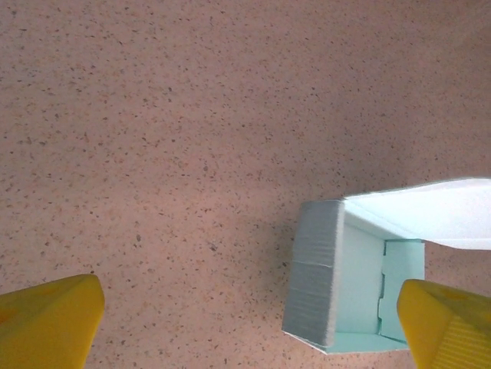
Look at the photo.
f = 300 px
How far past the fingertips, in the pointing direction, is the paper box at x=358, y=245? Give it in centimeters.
19.2 cm in the pointing direction.

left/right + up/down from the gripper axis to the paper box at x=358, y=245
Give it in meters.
It's 0.118 m right and 0.133 m down.

